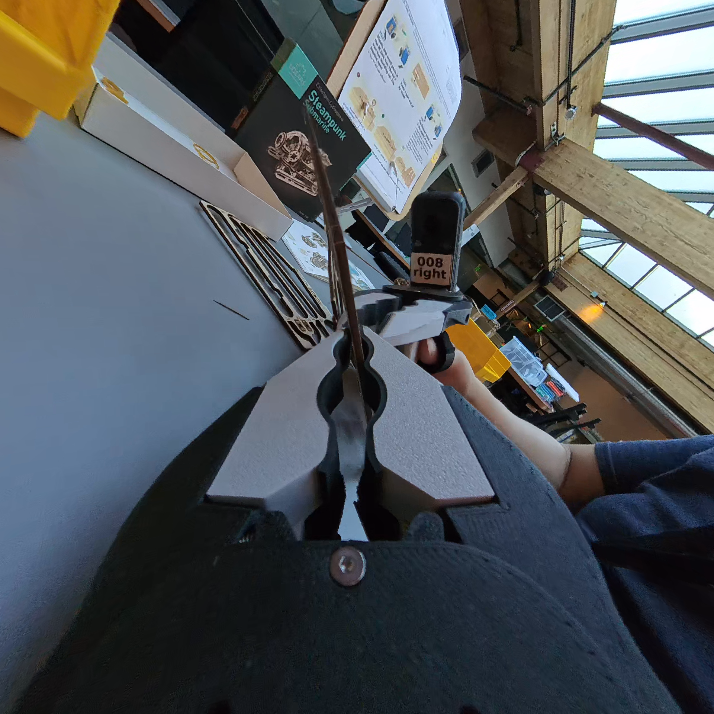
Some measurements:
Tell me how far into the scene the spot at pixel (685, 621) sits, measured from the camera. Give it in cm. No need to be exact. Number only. 21
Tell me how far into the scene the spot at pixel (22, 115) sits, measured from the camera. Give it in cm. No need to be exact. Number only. 15
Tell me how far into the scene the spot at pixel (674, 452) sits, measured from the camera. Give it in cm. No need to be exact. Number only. 32
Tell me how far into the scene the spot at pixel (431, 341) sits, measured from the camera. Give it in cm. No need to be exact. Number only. 23
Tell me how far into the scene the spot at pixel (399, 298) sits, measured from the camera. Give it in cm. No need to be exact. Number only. 24
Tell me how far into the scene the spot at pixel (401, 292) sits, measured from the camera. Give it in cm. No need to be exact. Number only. 26
